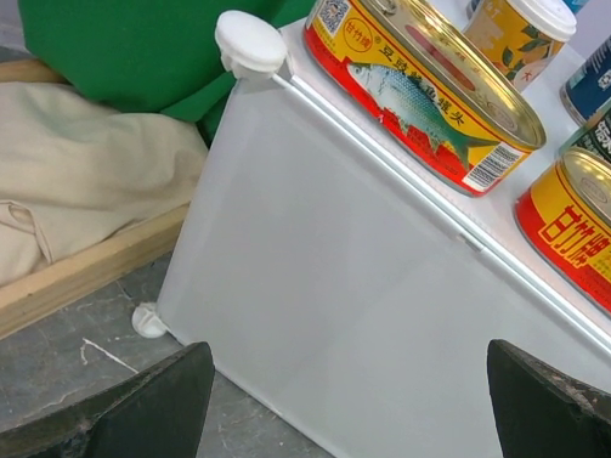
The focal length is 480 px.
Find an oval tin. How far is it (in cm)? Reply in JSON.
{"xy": [394, 54], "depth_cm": 23.2}
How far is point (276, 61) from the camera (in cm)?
23.4
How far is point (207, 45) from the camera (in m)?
0.422
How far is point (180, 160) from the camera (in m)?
0.491
